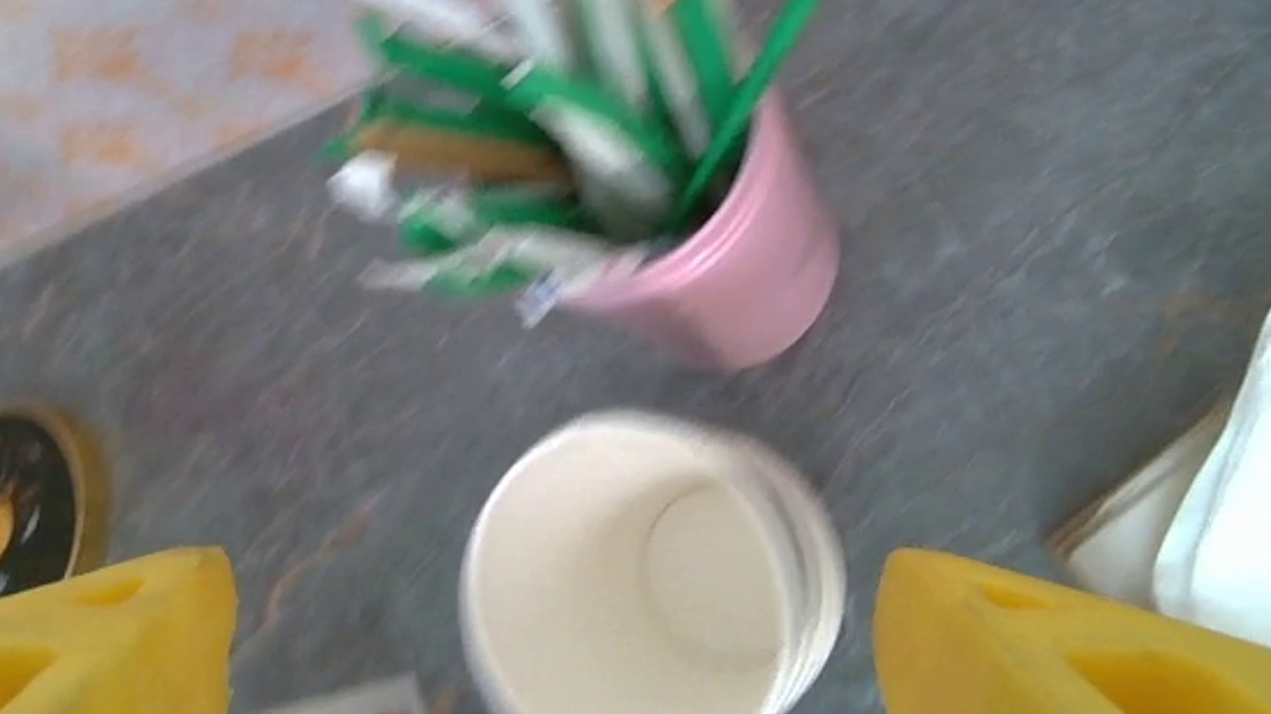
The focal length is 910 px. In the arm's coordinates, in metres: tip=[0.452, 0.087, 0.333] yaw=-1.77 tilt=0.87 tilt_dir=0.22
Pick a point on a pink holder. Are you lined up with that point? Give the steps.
Pink holder: pixel (742, 289)
Going straight down, the gripper lands at: (894, 560)
Offset right in the picture ≈ -0.031 m
Offset up in the picture ≈ 0.091 m
Picture right, in the arm's axes = (cos(yaw), sin(yaw)) = (cos(-1.77), sin(-1.77)) = (-0.198, -0.980)
Picture up, in the arm's axes = (-sin(yaw), cos(yaw)) = (0.980, -0.198)
Move = offset right · picture right + offset up · picture up = -0.031 · (-0.198, -0.980) + 0.091 · (0.980, -0.198) = (0.095, 0.012) m
Target = tip + move = (0.452, 0.087) + (0.095, 0.012) = (0.547, 0.099) m
Distance to move = √(0.095² + 0.012²) = 0.096 m
Lined up (within 0.02 m)? 0.096 ≥ 0.02, so no
